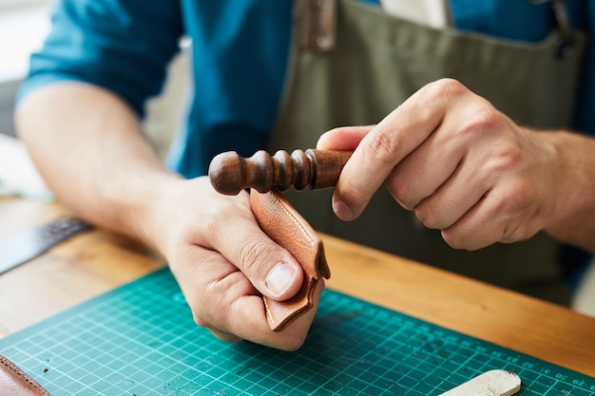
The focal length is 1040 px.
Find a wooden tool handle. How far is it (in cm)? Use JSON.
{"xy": [276, 170], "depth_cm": 61.2}
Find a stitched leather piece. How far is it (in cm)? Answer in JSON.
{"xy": [297, 246], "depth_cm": 61.8}
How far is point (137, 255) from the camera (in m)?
0.829
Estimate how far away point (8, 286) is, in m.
0.768
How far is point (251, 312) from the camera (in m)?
0.633
